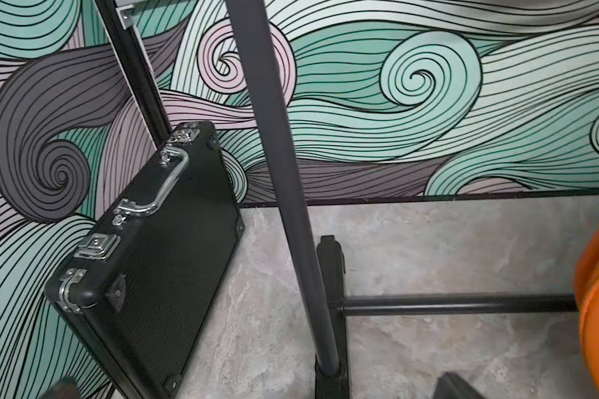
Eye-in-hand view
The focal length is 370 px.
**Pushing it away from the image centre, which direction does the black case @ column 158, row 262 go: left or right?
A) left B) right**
A

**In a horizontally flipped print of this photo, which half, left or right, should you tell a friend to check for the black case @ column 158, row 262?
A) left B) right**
B

